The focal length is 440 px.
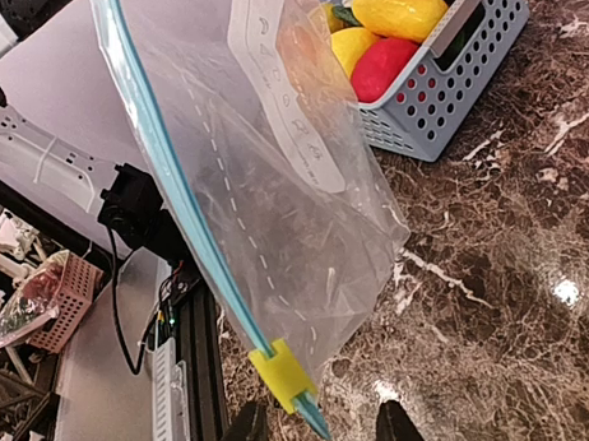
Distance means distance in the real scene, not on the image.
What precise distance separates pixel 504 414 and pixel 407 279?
127mm

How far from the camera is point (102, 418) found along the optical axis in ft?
1.816

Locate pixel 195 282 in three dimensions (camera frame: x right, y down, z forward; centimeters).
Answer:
(-12.3, 7.7, 53.3)

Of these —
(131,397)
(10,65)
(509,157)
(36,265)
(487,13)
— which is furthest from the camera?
(36,265)

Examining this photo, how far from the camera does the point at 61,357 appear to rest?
0.869 metres

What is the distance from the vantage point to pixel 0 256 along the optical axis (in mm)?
1183

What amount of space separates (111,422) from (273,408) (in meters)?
0.332

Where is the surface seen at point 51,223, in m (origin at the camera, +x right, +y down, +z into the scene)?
(-0.477, 0.011, 0.770)

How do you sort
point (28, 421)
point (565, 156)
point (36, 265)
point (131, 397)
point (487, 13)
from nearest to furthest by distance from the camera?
point (565, 156) < point (487, 13) < point (131, 397) < point (28, 421) < point (36, 265)

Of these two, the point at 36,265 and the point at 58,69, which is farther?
the point at 36,265

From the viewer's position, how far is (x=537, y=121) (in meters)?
0.287

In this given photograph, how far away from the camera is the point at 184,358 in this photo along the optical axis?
0.476m

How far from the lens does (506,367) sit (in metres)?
0.216

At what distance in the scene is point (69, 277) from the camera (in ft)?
2.799

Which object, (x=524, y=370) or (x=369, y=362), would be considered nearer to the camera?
(x=524, y=370)

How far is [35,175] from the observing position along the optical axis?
1.655 ft

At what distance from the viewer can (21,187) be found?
733 mm

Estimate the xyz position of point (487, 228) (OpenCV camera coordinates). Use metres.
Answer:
(0.130, 0.007, 0.276)

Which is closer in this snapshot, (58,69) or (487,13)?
(487,13)

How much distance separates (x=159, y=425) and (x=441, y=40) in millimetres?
470

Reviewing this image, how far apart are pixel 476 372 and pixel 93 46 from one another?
697 mm

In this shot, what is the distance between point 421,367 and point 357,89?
21.7 cm

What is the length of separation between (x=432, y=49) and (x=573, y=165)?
0.131 metres
